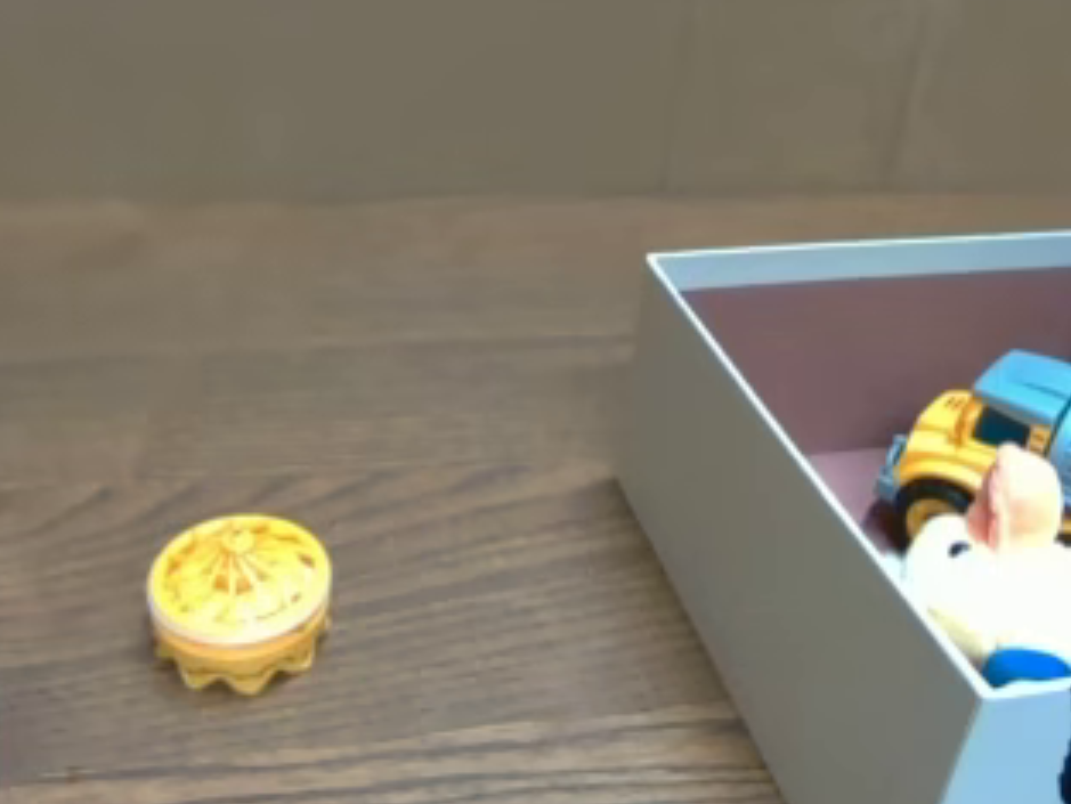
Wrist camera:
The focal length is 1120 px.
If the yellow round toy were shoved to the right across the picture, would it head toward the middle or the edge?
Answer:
the middle
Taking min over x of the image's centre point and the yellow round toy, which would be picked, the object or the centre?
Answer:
the object
